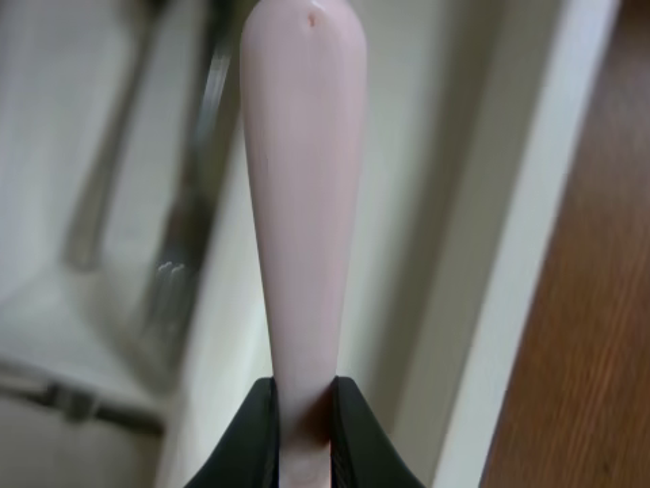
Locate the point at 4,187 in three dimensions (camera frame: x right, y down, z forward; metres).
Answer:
(-0.136, -0.024, 0.181)

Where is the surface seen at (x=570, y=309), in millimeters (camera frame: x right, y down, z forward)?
(108, 29, 197)

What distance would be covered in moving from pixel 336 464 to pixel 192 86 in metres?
0.179

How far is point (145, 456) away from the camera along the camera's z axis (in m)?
0.214

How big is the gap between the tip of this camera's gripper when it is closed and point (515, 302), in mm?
94

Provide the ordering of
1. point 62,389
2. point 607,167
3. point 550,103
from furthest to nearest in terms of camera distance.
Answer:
1. point 62,389
2. point 607,167
3. point 550,103

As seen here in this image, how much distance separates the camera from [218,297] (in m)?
0.166

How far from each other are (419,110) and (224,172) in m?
0.093

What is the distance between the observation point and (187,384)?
0.537 feet

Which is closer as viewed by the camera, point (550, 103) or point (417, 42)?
point (550, 103)

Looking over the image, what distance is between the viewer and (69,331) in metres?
0.190

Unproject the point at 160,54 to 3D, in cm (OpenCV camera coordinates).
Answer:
(-7.8, -8.9, 20.3)

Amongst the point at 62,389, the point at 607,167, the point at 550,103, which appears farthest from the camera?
the point at 62,389

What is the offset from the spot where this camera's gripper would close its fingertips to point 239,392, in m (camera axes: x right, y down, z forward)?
(-0.030, 0.025, 0.077)

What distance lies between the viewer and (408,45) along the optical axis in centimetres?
19.8

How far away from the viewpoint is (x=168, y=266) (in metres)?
0.206

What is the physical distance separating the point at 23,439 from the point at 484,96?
0.282 m

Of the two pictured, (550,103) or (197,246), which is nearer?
(550,103)

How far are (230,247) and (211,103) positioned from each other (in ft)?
0.251

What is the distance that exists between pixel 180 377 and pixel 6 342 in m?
0.079

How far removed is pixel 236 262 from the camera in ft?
0.554

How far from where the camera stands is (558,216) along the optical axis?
7.69 inches

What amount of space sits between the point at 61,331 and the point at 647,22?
0.941 feet

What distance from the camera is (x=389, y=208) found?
20.1 centimetres

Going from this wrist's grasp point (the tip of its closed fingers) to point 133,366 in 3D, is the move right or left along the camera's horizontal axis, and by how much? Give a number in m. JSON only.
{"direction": "left", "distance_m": 0.075}

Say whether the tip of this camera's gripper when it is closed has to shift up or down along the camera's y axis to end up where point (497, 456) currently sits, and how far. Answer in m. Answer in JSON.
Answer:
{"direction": "down", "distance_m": 0.062}

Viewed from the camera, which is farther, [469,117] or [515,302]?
[469,117]
